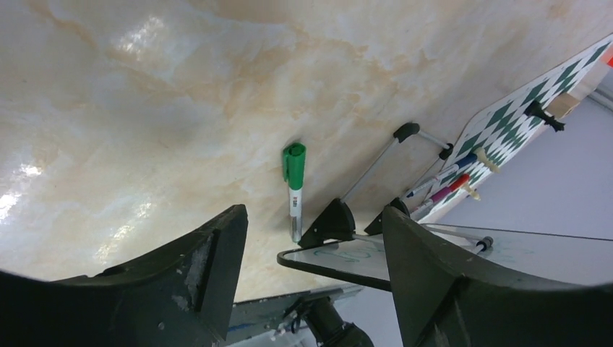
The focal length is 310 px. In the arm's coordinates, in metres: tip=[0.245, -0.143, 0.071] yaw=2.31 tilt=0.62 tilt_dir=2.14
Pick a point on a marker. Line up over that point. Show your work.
Marker: pixel (469, 159)
Going straight down, the gripper lands at: (251, 137)
Offset right in the picture ≈ 0.322 m
Offset up in the picture ≈ -0.243 m
Picture right, in the arm's axes = (cos(yaw), sin(yaw)) = (cos(2.31), sin(2.31)) = (-0.674, 0.739)
Picture up, in the arm's axes = (-sin(yaw), cos(yaw)) = (-0.739, -0.674)
Move = offset right * picture right + offset up * picture up = 0.322 * (-0.674, 0.739) + (-0.243) * (-0.739, -0.674) = (-0.037, 0.402) m
Goal = tip + move = (0.245, -0.143) + (-0.037, 0.402) = (0.208, 0.259) m
Length of the move = sqrt((-0.037)^2 + 0.402^2) = 0.404 m
Lined up before the move (within 0.02 m)? 0.404 >= 0.02, so no
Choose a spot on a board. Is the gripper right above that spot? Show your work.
Board: pixel (499, 130)
Going straight down, the gripper lands at: (251, 137)
Offset right in the picture ≈ 0.383 m
Offset up in the picture ≈ -0.220 m, ignoring height (the point only appears above the landing spot because of the viewpoint)
Picture right, in the arm's axes = (cos(yaw), sin(yaw)) = (cos(2.31), sin(2.31)) = (-0.674, 0.739)
Picture up, in the arm's axes = (-sin(yaw), cos(yaw)) = (-0.739, -0.674)
Move = offset right * picture right + offset up * picture up = 0.383 * (-0.674, 0.739) + (-0.220) * (-0.739, -0.674) = (-0.096, 0.431) m
Goal = tip + move = (0.245, -0.143) + (-0.096, 0.431) = (0.149, 0.288) m
Length of the move = sqrt((-0.096)^2 + 0.431^2) = 0.442 m
Lined up (within 0.02 m)? 0.442 >= 0.02, so no
